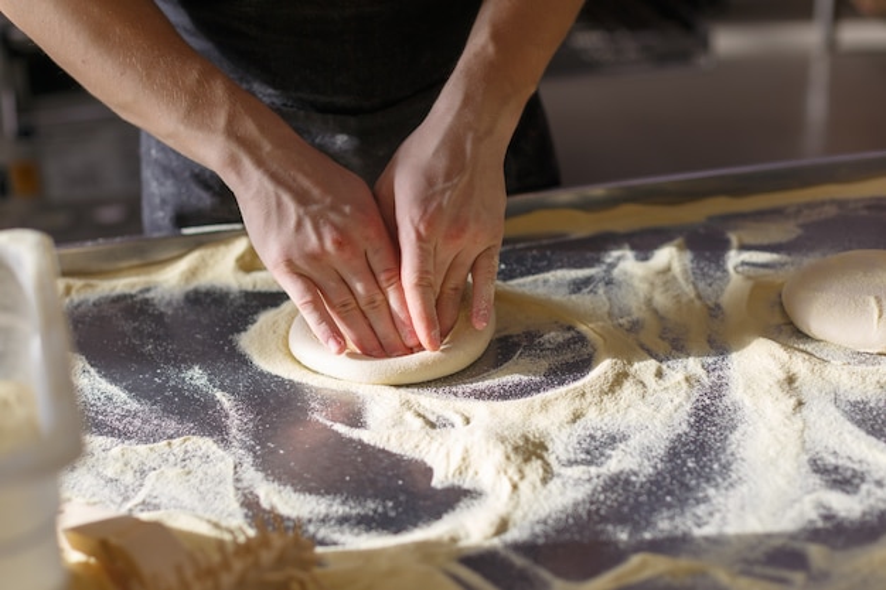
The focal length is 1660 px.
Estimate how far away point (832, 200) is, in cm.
158.4
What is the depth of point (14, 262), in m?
1.07
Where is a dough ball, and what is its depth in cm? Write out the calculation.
Location: (395, 365)
Endpoints: (297, 360), (484, 350)
Span in the image = √((484 − 297)² + (360 − 350)²) = 187 px
Real span ≈ 15.0 cm
Distance from the camera = focal length × real span / span in the image = 1660 × 15.0 / 187 = 133.2 cm
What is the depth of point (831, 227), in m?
1.54
